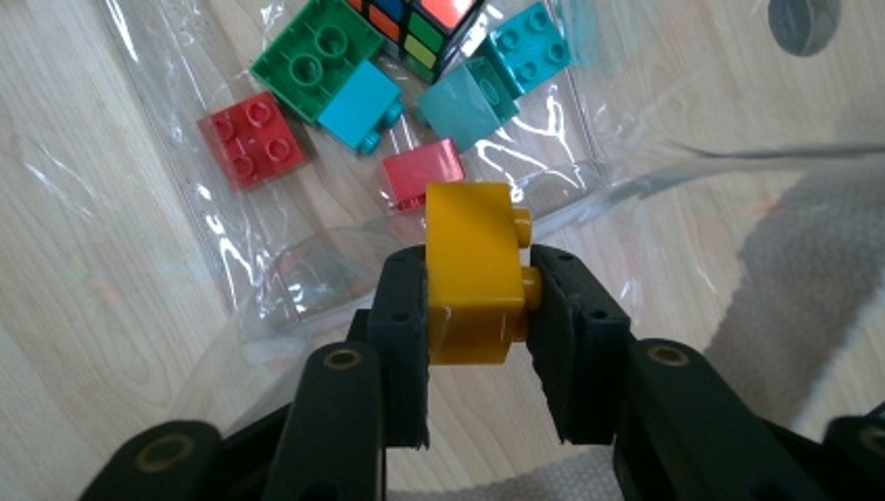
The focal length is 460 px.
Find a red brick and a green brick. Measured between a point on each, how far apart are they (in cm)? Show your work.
Red brick: pixel (253, 138), depth ≈ 18.7 cm
Green brick: pixel (318, 55), depth ≈ 19.0 cm
Difference across the image ≈ 4.4 cm
Depth difference = 19.0 - 18.7 = 0.3 cm
Total distance = sqrt(difference across the image^2 + depth difference^2) = sqrt(4.4^2 + 0.3^2) = 4.4 cm
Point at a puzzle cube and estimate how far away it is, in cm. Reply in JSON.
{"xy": [418, 26], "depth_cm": 16.8}
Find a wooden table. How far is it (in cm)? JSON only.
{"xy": [63, 314], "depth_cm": 19.6}
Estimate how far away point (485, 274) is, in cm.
9.6
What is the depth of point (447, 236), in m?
0.104
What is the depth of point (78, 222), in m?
0.194
